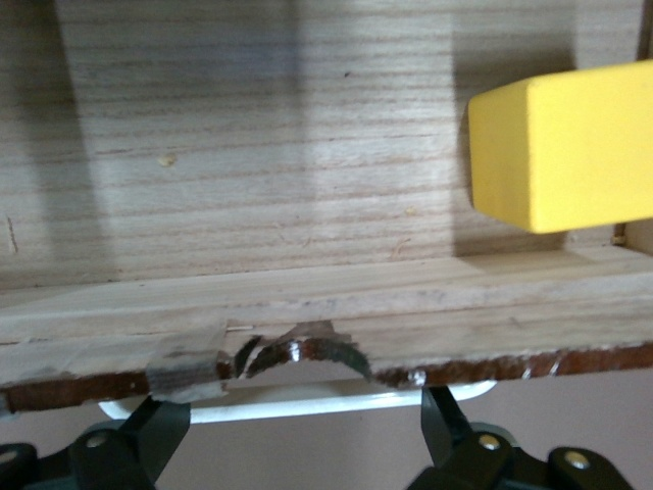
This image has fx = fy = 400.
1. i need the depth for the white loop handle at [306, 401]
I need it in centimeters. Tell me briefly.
Along the camera's viewing axis, the white loop handle at [306, 401] is 16.0cm out.
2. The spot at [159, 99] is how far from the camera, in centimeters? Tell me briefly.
From the lens, the spot at [159, 99] is about 16.1cm away.
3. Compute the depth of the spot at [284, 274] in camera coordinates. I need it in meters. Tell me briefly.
The distance from the camera to the spot at [284, 274] is 0.173m.
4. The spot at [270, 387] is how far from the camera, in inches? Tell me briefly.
Seen from the camera, the spot at [270, 387] lies at a depth of 6.4in.
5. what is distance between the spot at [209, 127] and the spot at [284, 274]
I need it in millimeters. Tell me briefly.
Measured point to point, the spot at [209, 127] and the spot at [284, 274] are 69mm apart.
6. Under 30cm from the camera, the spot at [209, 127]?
Yes.
